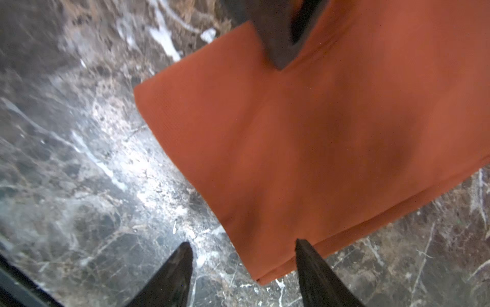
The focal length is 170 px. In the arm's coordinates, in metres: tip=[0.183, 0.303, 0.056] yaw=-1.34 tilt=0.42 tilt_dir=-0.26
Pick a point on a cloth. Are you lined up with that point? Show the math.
Cloth: pixel (315, 149)
Spot straight below the gripper: (233, 215)
Error right in the image ≈ 0.064 m
Error up in the image ≈ 0.050 m
Image right, in the arm's axes = (cos(yaw), sin(yaw)) = (cos(-1.34), sin(-1.34)) = (0.229, -0.973)
Image up, in the arm's axes = (-sin(yaw), cos(yaw)) = (0.973, 0.229)
Move = error right · image right + error up · image up = 0.064 · (0.229, -0.973) + 0.050 · (0.973, 0.229) = (0.063, -0.051) m
Target = tip + move = (0.183, 0.303) + (0.063, -0.051) = (0.246, 0.252) m
Distance to move = √(0.063² + (-0.051)²) = 0.081 m
Lined up (within 0.02 m)? 0.081 ≥ 0.02, so no
